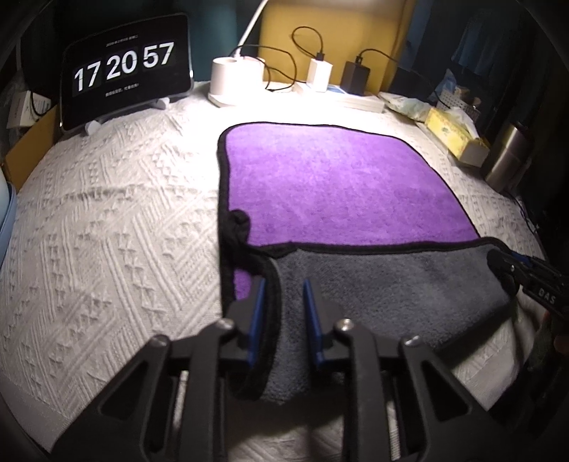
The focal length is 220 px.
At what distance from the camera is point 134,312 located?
4.34 inches

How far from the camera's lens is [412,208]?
204mm

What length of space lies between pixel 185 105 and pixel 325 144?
235 millimetres

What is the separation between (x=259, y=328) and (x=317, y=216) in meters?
0.11

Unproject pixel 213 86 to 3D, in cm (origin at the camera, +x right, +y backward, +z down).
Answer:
(-11.6, -29.5, -24.1)

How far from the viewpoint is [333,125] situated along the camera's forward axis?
11.61 inches

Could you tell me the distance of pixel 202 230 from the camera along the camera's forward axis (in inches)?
6.18

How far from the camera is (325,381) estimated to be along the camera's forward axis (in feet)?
0.29

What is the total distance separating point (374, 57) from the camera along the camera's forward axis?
1.078 feet

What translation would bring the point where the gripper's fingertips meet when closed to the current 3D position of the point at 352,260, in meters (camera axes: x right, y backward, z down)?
(0.050, -0.019, -0.013)

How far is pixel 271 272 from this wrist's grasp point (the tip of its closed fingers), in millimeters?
11

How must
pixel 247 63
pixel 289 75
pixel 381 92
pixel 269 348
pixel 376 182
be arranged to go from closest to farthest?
pixel 269 348 → pixel 376 182 → pixel 247 63 → pixel 289 75 → pixel 381 92

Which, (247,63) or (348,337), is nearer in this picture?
(348,337)

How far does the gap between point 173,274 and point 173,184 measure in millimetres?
90

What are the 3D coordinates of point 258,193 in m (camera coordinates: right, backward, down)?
(-0.021, -0.183, -0.031)

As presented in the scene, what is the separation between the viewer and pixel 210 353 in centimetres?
6.0

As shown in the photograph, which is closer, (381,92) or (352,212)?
(352,212)

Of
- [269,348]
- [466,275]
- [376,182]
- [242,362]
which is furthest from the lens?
[376,182]

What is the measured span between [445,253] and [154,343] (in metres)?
0.23

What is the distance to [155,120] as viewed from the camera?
0.25 metres

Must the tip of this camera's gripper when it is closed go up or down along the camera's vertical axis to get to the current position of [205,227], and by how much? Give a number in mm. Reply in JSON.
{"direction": "up", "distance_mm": 37}

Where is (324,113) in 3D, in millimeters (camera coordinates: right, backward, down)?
(70, -329, -199)

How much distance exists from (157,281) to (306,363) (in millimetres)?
107

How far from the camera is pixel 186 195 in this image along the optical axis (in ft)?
0.57

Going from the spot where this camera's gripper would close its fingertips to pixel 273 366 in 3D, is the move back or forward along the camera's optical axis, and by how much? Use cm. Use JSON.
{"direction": "back", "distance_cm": 3.9}

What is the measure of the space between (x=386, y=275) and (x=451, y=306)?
0.06 meters

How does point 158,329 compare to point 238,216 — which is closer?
point 158,329
